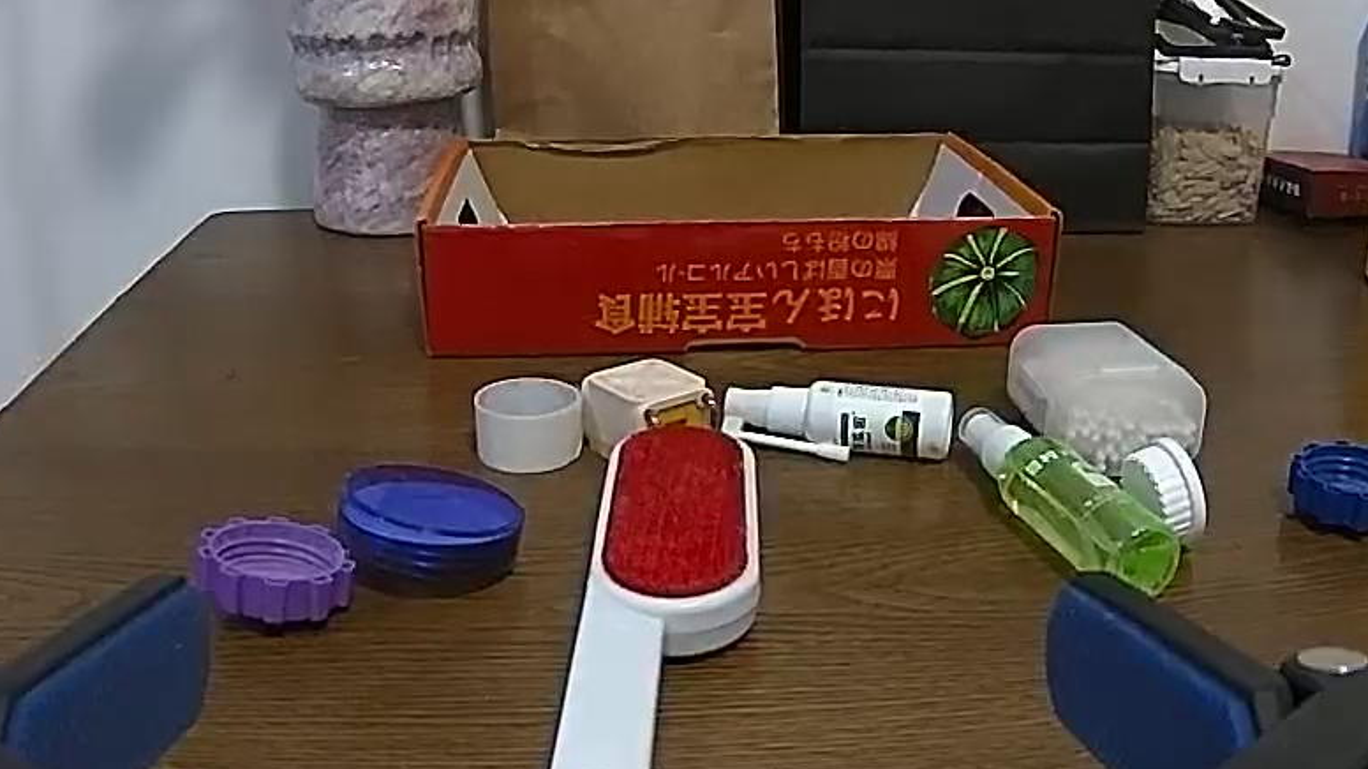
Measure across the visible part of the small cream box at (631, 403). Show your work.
Actual size ≈ 5.1 cm
Edges: (584, 417), (704, 383)
Size in the image = √((704 − 584)² + (417 − 383)²) = 125 px
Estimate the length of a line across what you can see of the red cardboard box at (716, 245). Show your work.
Actual size ≈ 32.6 cm
Edges: (415, 247), (1060, 244)
Size in the image = √((1060 − 415)² + (247 − 244)²) = 645 px
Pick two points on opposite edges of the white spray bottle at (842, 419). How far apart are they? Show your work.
Actual size ≈ 9.8 cm
Edges: (724, 410), (952, 428)
Size in the image = √((952 − 724)² + (428 − 410)²) = 229 px
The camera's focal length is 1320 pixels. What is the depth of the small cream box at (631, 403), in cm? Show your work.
Distance = focal length × actual size / size in the image = 1320 × 5.1 / 125 = 53.9 cm
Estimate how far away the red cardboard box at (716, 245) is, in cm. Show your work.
Distance = focal length × actual size / size in the image = 1320 × 32.6 / 645 = 66.7 cm
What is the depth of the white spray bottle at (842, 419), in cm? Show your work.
Distance = focal length × actual size / size in the image = 1320 × 9.8 / 229 = 56.5 cm
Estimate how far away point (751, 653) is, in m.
0.403
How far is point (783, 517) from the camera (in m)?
0.493
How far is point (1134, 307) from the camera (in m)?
0.730
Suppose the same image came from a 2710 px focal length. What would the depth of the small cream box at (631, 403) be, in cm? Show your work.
Distance = focal length × actual size / size in the image = 2710 × 5.1 / 125 = 110.6 cm
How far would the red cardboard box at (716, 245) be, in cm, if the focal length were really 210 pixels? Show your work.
Distance = focal length × actual size / size in the image = 210 × 32.6 / 645 = 10.6 cm
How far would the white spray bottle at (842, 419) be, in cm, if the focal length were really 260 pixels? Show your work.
Distance = focal length × actual size / size in the image = 260 × 9.8 / 229 = 11.1 cm
